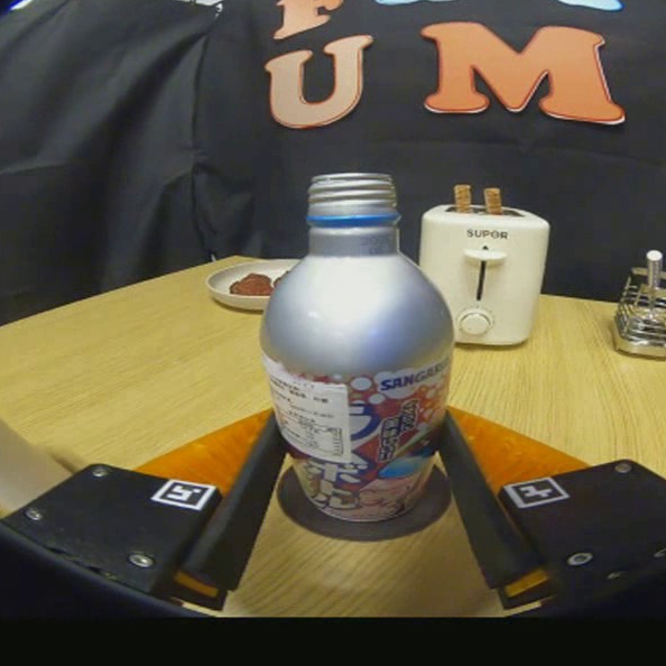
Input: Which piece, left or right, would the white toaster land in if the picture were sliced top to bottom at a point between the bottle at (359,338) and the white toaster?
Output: right
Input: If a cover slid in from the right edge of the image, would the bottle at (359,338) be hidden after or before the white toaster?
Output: after
